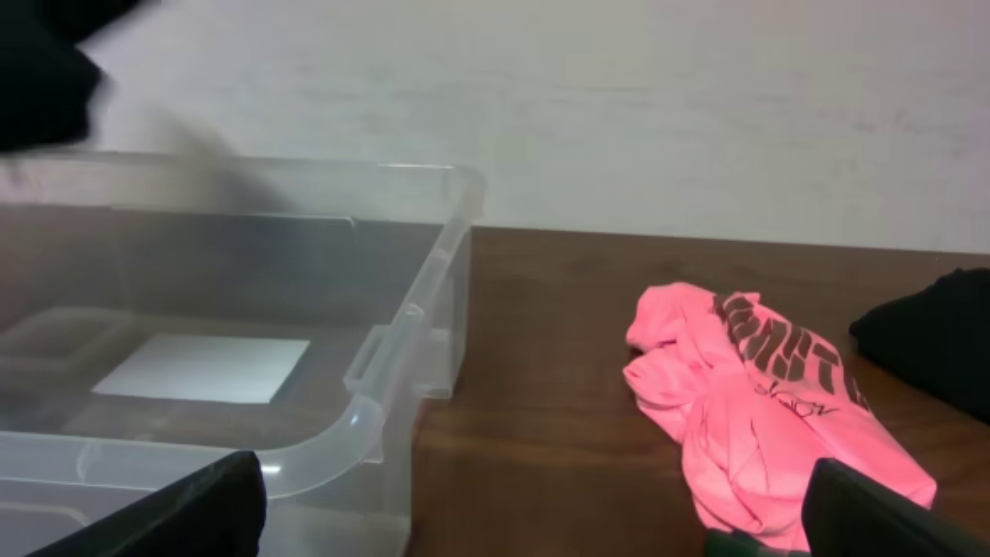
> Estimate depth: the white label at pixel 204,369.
Approximately 37.5cm.
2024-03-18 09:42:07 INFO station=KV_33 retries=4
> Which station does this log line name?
KV_33
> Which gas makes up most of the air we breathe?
Nitrogen
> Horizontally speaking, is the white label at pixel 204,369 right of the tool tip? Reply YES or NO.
NO.
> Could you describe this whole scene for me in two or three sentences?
A clear plastic bin with a white rectangle visible at its bottom stands on the left of a dark brown surface. On the right lies a crumpled bright pink cloth with dark printing, with a black item near the right edge. A pale wall fills the background, and dark gripper fingers poke in at the bottom corners.
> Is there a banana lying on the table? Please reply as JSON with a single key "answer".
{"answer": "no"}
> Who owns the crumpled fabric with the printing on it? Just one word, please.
Unknown
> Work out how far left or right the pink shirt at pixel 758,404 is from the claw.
12.5cm right.
